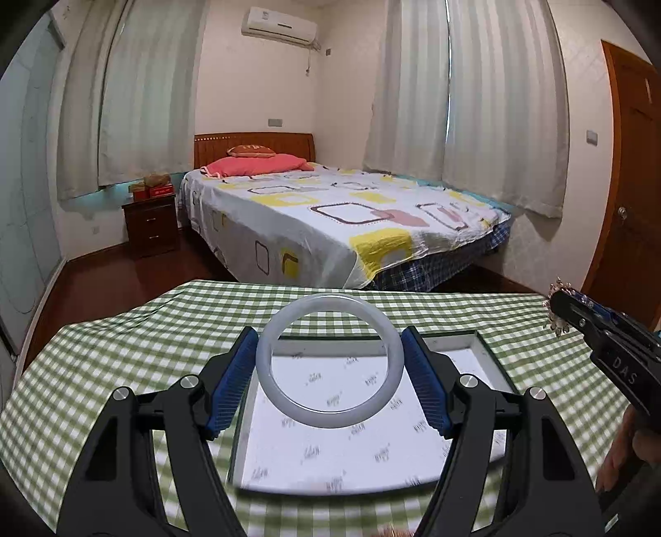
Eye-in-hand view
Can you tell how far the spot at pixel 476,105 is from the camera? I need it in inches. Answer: about 49.1 inches
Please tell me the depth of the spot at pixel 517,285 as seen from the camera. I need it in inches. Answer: about 56.5 inches
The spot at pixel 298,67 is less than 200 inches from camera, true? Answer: yes
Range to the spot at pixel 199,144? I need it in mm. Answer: about 1898 millimeters
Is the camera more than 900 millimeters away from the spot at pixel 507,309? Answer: no
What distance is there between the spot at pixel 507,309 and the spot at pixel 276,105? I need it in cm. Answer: about 274.3 centimeters
